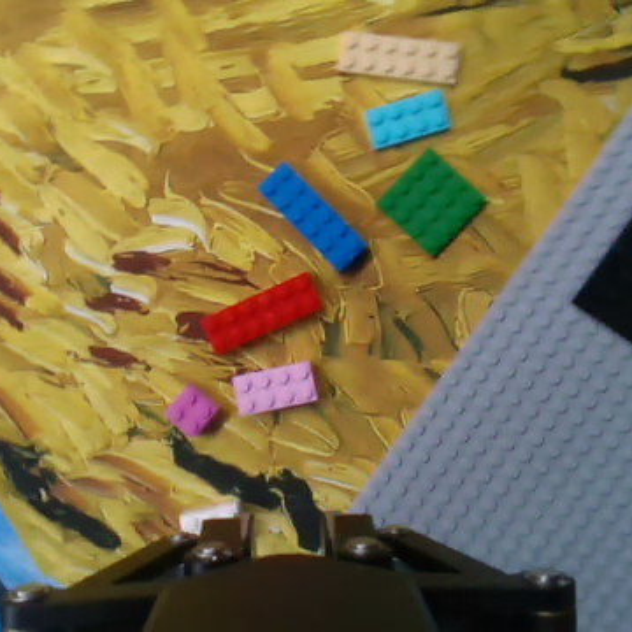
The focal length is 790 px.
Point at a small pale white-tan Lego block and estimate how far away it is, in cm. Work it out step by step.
Position in the image: (423, 60)
Endpoints: (339, 51), (457, 64)
Apparent span = sqrt((457 - 339)^2 + (64 - 51)^2) = 119 px
Actual span: about 5.0 cm
Depth = focal length * actual span / apparent span = 790 * 5.0 / 119 = 33.2 cm
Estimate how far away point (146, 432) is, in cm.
32.9
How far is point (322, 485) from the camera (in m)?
0.323
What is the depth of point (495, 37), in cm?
32.9
